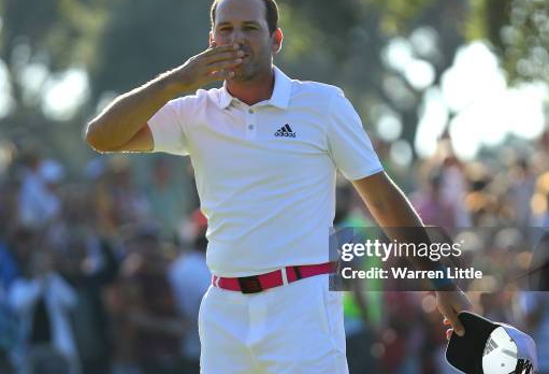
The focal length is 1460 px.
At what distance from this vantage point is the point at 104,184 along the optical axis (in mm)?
17384

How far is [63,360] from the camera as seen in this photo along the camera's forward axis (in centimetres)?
1402

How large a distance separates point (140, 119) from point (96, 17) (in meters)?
23.4

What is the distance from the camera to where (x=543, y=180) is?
15.3m

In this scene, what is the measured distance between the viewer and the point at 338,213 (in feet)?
44.0

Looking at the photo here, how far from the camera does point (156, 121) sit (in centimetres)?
680

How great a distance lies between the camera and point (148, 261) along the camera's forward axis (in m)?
14.4

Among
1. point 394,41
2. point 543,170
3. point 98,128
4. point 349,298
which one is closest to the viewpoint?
point 98,128

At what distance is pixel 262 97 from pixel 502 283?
18.5ft

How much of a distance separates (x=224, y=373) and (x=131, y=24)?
147 feet

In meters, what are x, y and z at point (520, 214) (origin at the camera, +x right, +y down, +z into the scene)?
(2.70, 0.30, 16.00)

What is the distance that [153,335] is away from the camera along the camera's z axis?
1431 centimetres

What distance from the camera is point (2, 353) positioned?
44.9 ft

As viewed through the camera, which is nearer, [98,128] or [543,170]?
[98,128]

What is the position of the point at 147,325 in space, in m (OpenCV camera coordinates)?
(-1.24, 1.35, 14.26)

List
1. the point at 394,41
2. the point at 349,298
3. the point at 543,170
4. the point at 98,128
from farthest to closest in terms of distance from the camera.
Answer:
1. the point at 394,41
2. the point at 543,170
3. the point at 349,298
4. the point at 98,128

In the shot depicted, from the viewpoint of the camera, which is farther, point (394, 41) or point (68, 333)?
point (394, 41)

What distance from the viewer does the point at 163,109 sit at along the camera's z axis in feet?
22.5

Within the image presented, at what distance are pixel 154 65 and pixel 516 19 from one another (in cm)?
3674

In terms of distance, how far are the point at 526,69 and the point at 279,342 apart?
8774 millimetres

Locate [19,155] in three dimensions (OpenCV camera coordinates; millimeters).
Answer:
(-2889, -360, 16521)

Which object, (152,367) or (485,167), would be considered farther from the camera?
(485,167)

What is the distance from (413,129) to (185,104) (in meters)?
38.5
